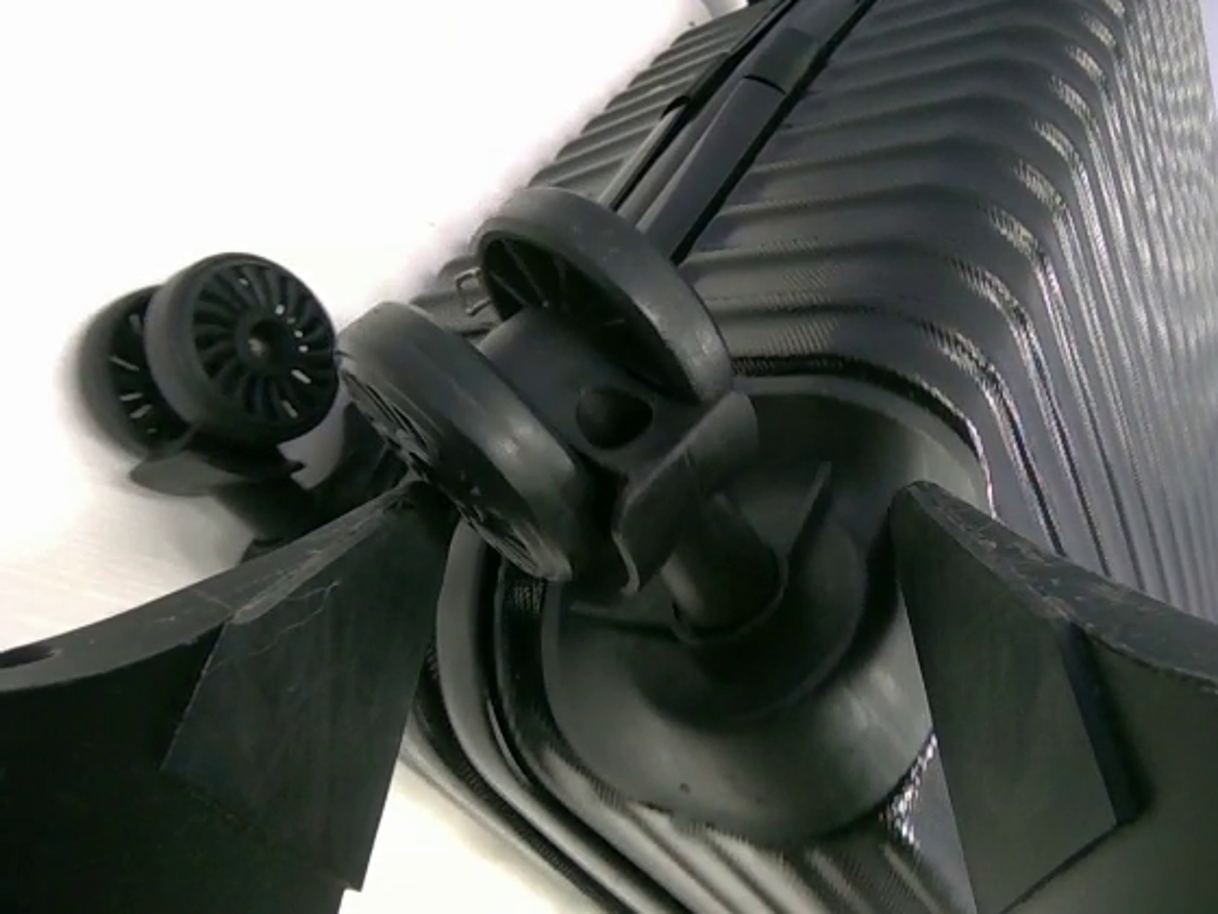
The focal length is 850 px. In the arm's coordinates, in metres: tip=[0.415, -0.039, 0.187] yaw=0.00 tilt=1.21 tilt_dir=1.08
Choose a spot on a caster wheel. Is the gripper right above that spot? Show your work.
Caster wheel: pixel (427, 390)
Where the gripper would land: (666, 495)
Offset right in the image ~ -0.057 m
Offset up in the image ~ 0.014 m
Image right, in the arm's axes = (cos(yaw), sin(yaw)) = (cos(0.00), sin(0.00)) = (1.000, 0.000)
Image up, in the arm's axes = (-sin(yaw), cos(yaw)) = (0.000, 1.000)
Move = offset right * image right + offset up * image up = -0.057 * (1.000, 0.000) + 0.014 * (0.000, 1.000) = (-0.057, 0.014) m
Target = tip + move = (0.415, -0.039) + (-0.057, 0.014) = (0.358, -0.025) m
Distance to move = sqrt((-0.057)**2 + 0.014**2) = 0.059 m
Lined up (within 0.02 m)? 0.059 >= 0.02, so no
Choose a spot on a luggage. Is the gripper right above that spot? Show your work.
Luggage: pixel (925, 173)
Where the gripper would land: (666, 495)
Offset right in the image ~ 0.051 m
Offset up in the image ~ 0.066 m
Image right, in the arm's axes = (cos(yaw), sin(yaw)) = (cos(0.00), sin(0.00)) = (1.000, 0.000)
Image up, in the arm's axes = (-sin(yaw), cos(yaw)) = (0.000, 1.000)
Move = offset right * image right + offset up * image up = 0.051 * (1.000, 0.000) + 0.066 * (0.000, 1.000) = (0.051, 0.066) m
Target = tip + move = (0.415, -0.039) + (0.051, 0.066) = (0.466, 0.027) m
Distance to move = sqrt(0.051**2 + 0.066**2) = 0.083 m
Lined up (within 0.02 m)? 0.083 >= 0.02, so no
